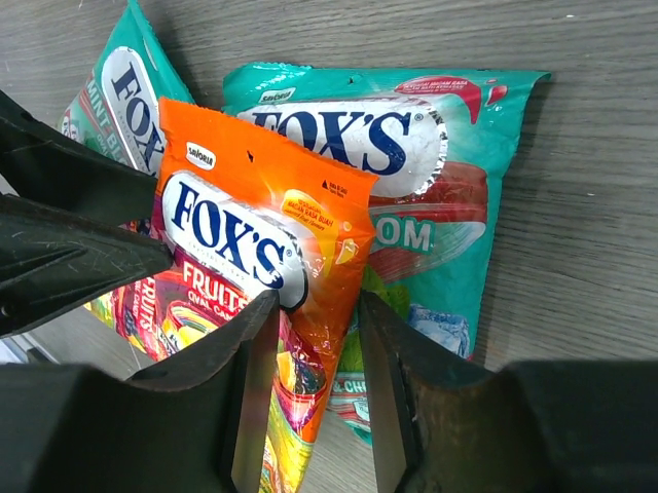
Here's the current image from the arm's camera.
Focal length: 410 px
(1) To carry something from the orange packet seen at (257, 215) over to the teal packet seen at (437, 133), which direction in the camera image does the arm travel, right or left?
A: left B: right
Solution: B
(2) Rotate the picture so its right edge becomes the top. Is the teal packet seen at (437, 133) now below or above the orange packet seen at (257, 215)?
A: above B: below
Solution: A
